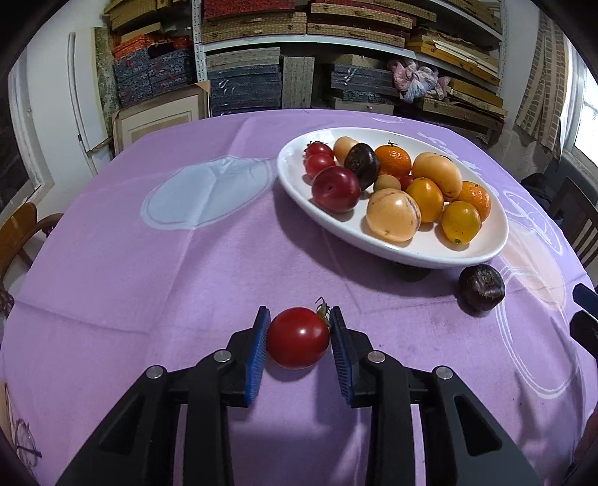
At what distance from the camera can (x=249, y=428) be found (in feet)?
0.315

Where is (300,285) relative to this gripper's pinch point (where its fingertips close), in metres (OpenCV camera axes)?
(0.000, -0.014, 0.030)

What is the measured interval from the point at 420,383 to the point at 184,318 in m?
0.144

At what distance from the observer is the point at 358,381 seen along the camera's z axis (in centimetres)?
6.9

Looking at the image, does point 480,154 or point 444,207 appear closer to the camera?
point 444,207

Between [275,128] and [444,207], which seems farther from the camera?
[275,128]

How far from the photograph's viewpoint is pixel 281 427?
9.7 cm

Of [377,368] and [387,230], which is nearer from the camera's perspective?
[377,368]

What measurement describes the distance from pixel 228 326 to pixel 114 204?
271 millimetres

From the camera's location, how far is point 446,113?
0.946m

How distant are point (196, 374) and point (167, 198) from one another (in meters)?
0.241

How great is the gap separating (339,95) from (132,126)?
1195mm

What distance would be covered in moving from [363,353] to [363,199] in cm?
16.9

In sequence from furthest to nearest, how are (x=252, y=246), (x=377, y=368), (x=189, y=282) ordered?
(x=252, y=246)
(x=189, y=282)
(x=377, y=368)

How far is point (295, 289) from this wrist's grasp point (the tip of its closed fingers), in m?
0.030

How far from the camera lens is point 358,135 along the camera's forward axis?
0.293 m

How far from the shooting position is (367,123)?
17.67 inches

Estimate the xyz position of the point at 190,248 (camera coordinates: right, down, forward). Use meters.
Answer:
(-0.096, -0.006, 0.184)

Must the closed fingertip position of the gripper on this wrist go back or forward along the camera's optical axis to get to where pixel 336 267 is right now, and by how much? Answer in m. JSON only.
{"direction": "forward", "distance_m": 0.041}

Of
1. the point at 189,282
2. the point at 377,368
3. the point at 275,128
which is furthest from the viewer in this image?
the point at 275,128

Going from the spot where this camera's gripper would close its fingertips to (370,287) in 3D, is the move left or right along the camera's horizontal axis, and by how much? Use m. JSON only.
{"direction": "right", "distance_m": 0.051}

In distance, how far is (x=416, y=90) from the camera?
880 millimetres

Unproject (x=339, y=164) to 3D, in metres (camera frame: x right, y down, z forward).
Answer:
(0.044, -0.103, 0.246)

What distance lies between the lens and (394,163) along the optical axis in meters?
0.220

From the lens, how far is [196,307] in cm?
14.6

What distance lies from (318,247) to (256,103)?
1.238m

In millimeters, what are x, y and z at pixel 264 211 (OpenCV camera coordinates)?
(-34, -42, 216)
